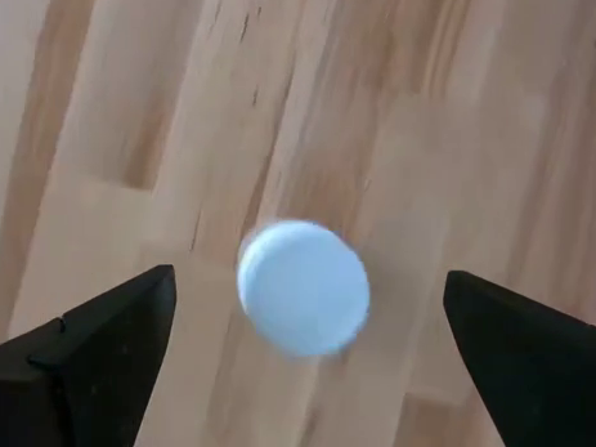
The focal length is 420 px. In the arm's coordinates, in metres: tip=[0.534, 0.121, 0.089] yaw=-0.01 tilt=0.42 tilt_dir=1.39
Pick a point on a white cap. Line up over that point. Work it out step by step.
White cap: at (300, 271)
Where the gripper would land: (313, 288)
Error right in the picture ≈ -0.003 m
Error up in the picture ≈ 0.005 m
Picture right, in the arm's axes = (cos(yaw), sin(yaw)) = (cos(-0.01), sin(-0.01)) = (1.000, -0.010)
Picture up, in the arm's axes = (-sin(yaw), cos(yaw)) = (0.010, 1.000)
Move = error right × picture right + error up × picture up = -0.003 × (1.000, -0.010) + 0.005 × (0.010, 1.000) = (-0.003, 0.005) m
Target = tip + move = (0.534, 0.121) + (-0.003, 0.005) = (0.531, 0.126) m
Length of the move = √((-0.003)² + 0.005²) = 0.006 m
Lined up before the move (within 0.02 m)? 0.006 < 0.02, so yes
